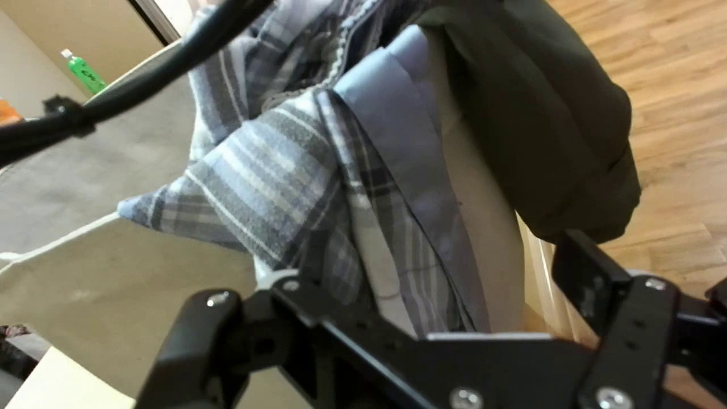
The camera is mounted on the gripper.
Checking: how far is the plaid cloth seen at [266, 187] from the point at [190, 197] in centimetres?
3.9 cm
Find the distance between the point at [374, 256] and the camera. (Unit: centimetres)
18.7 cm
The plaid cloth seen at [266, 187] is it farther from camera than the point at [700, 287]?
nope
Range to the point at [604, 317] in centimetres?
12.9 cm
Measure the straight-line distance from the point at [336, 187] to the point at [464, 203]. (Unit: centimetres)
11.2 cm
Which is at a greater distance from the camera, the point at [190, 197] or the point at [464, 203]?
the point at [464, 203]
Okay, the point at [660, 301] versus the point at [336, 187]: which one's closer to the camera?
the point at [660, 301]
